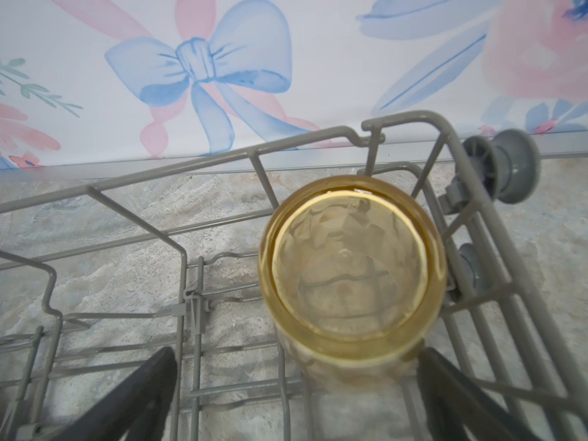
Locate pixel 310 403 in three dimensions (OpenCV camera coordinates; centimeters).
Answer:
(1.0, 10.4, 14.9)

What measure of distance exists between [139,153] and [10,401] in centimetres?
21.7

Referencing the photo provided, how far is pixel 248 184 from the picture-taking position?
225mm

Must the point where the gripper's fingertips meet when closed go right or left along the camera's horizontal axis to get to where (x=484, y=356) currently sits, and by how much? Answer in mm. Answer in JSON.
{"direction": "right", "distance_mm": 114}

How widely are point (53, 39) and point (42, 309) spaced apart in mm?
196

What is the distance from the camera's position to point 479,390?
6.8cm

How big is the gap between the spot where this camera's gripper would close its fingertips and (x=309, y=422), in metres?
0.08

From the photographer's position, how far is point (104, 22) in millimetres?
168

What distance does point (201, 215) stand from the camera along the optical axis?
0.22 meters

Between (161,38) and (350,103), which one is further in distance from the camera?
(350,103)

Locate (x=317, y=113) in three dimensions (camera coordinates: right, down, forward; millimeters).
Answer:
(21, -89, 220)

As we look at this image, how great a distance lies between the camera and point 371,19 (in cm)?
15.7

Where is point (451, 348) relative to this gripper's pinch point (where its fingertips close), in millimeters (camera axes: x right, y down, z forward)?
(97, 23, 56)

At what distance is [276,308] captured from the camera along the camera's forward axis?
8.3cm

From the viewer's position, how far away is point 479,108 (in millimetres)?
207

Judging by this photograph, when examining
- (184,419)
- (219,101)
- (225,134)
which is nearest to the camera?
(184,419)

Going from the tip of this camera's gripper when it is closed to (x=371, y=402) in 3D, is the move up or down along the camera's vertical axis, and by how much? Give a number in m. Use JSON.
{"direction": "down", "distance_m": 0.050}

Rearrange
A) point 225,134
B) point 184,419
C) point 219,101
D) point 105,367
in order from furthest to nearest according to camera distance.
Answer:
point 225,134
point 219,101
point 105,367
point 184,419

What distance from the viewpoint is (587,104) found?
0.649ft

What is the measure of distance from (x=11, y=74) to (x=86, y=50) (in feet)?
0.26

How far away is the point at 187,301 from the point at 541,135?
327 millimetres

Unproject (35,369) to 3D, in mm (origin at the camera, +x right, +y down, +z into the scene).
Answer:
(-192, 105, 186)

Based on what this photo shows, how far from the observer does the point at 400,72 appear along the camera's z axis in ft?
0.61

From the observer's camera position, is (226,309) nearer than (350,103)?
Yes

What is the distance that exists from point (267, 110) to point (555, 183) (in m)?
0.23

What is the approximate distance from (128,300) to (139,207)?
0.08 metres
